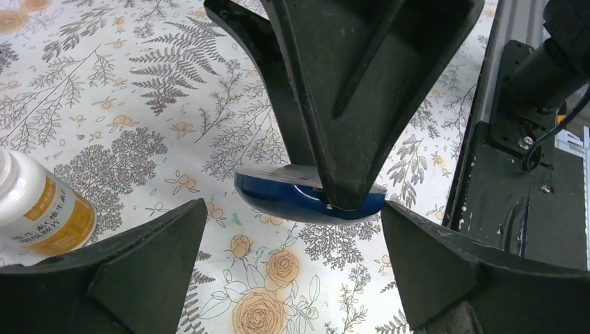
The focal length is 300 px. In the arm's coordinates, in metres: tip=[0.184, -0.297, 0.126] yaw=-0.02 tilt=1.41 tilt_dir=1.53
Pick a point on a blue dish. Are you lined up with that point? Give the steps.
Blue dish: pixel (279, 188)
Going straight down, the gripper lands at: (292, 207)
Gap right in the image ≈ -0.009 m
Gap up in the image ≈ -0.007 m (measured in the arm's xy plane; from this camera angle, the point appears above the landing spot)
Image right, in the arm's axes = (cos(yaw), sin(yaw)) = (cos(-0.02), sin(-0.02)) = (1.000, -0.020)
Image up, in the arm's axes = (-sin(yaw), cos(yaw)) = (0.020, 1.000)
Move = gap right * image right + gap up * image up = -0.009 * (1.000, -0.020) + (-0.007) * (0.020, 1.000) = (-0.009, -0.007) m
New position = tip + move = (0.184, -0.297) + (-0.009, -0.007) = (0.175, -0.304) m
Distance to move = sqrt((-0.009)^2 + (-0.007)^2) = 0.011 m
Lined up (within 0.02 m)? 0.011 < 0.02, so yes
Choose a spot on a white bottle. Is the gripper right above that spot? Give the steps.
White bottle: pixel (48, 216)
Going straight down, the gripper lands at: (292, 207)
Gap right in the image ≈ -0.152 m
Gap up in the image ≈ 0.011 m (measured in the arm's xy plane; from this camera angle, the point appears below the landing spot)
Image right, in the arm's axes = (cos(yaw), sin(yaw)) = (cos(-0.02), sin(-0.02)) = (1.000, -0.020)
Image up, in the arm's axes = (-sin(yaw), cos(yaw)) = (0.020, 1.000)
Move = gap right * image right + gap up * image up = -0.152 * (1.000, -0.020) + 0.011 * (0.020, 1.000) = (-0.152, 0.014) m
New position = tip + move = (0.184, -0.297) + (-0.152, 0.014) = (0.032, -0.283) m
Distance to move = sqrt((-0.152)^2 + 0.014^2) = 0.153 m
Lined up (within 0.02 m)? 0.153 >= 0.02, so no
